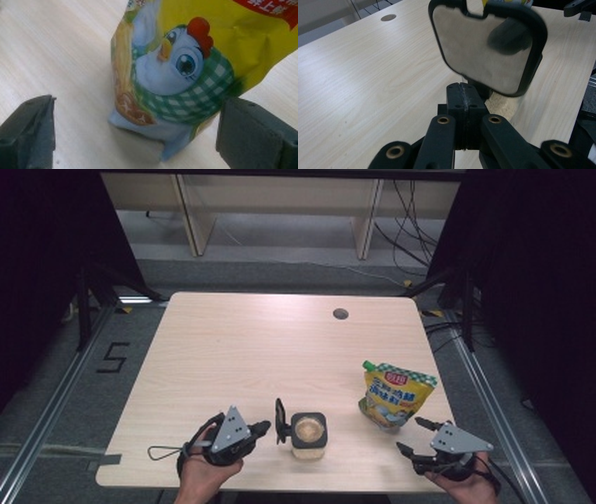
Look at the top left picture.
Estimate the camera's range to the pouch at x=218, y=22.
~0.104 meters.
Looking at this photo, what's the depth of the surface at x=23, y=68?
~0.190 meters.
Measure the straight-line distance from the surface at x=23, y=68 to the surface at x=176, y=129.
~0.124 meters.
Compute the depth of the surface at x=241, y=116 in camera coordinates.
~0.090 meters.
